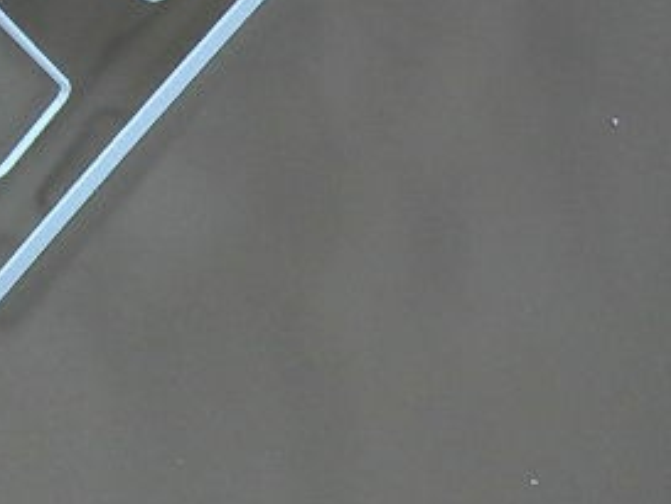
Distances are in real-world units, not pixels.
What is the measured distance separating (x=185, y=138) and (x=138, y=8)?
53mm

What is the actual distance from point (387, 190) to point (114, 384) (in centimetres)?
11.9

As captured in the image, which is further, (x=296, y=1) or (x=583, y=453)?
(x=296, y=1)

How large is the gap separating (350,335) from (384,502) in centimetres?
6.0

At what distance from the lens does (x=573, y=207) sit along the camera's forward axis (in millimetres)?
403

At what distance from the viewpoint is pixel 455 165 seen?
411 millimetres

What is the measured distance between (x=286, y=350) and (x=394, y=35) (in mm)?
121

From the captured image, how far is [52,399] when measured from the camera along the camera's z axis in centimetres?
42.2

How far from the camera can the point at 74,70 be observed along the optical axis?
436mm

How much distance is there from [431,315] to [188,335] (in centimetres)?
8.7

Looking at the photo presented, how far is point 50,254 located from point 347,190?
0.110 meters

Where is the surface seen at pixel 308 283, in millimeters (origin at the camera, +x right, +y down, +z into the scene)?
(-9, 11, 414)

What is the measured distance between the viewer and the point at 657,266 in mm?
395

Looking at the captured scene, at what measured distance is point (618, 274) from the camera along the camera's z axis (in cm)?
39.7

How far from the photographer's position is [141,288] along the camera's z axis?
1.387ft

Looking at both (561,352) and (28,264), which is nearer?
(561,352)

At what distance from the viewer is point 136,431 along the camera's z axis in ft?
1.366

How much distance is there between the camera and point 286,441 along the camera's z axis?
0.408 m

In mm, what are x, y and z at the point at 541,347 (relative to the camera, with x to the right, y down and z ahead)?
(73, 34, 398)

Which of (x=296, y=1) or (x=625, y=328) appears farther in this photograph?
(x=296, y=1)

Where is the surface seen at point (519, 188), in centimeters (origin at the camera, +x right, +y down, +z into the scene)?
(6.6, -2.3, 40.6)
